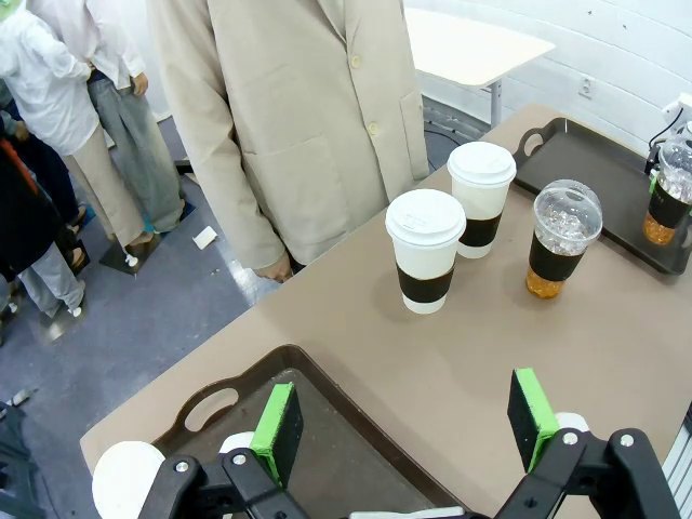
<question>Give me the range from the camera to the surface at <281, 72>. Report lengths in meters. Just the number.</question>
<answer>0.471</answer>
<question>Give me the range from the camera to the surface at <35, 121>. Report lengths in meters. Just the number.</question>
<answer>1.181</answer>
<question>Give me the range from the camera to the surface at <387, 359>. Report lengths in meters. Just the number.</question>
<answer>0.497</answer>
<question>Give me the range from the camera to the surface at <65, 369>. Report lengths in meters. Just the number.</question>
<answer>1.573</answer>
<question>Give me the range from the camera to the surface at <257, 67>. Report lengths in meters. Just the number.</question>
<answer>0.456</answer>
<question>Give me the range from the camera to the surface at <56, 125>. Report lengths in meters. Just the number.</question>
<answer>1.250</answer>
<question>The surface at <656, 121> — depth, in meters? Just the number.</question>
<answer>1.421</answer>
